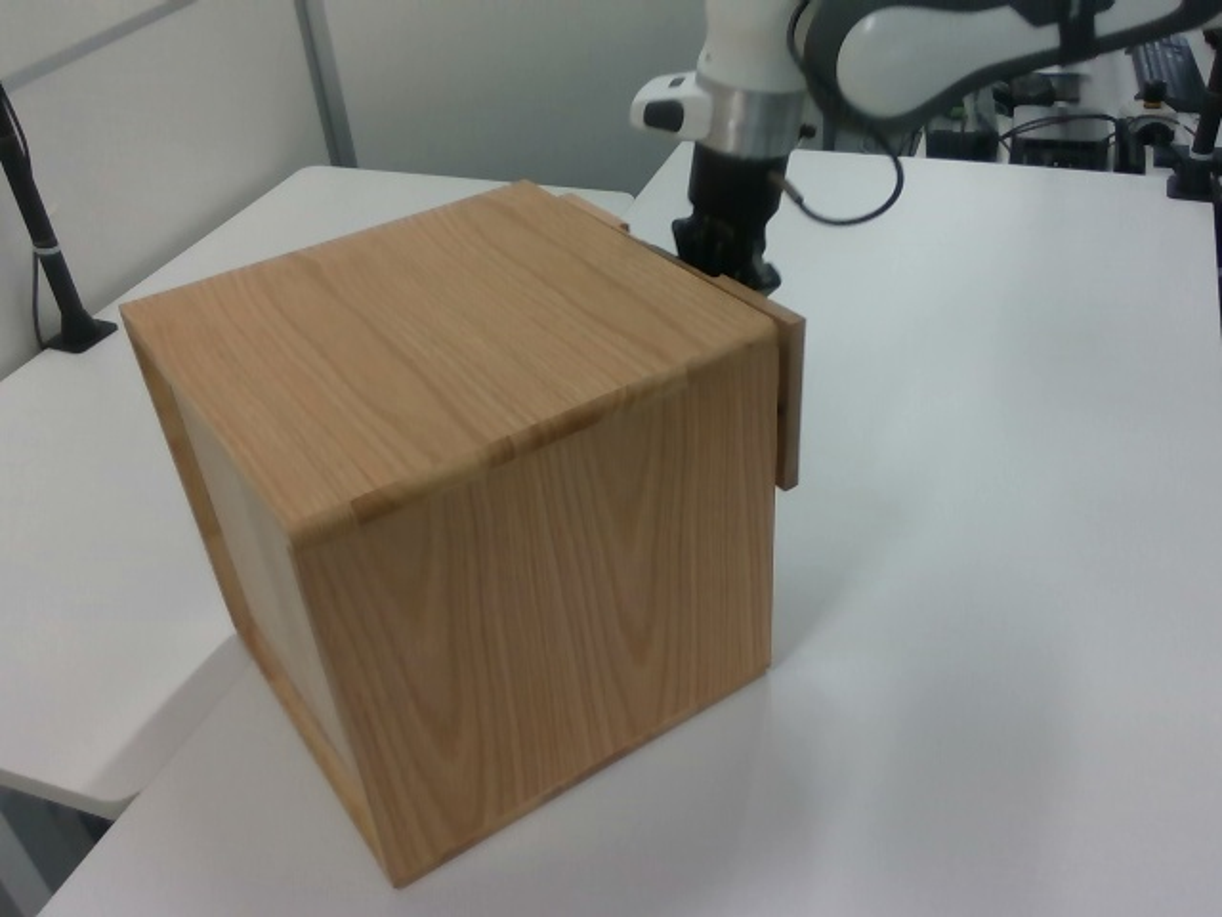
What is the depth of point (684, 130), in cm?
88.3
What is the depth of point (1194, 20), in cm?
71.9
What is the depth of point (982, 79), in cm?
74.1
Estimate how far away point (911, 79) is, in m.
0.734
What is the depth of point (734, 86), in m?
0.849
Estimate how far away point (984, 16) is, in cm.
71.9
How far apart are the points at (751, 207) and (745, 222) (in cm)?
1.3
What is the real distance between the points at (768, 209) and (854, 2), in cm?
20.3
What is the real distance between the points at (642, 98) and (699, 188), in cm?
8.2
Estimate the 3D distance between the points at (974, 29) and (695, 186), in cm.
25.5
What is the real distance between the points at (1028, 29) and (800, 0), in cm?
16.3
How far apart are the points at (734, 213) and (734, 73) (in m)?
0.108
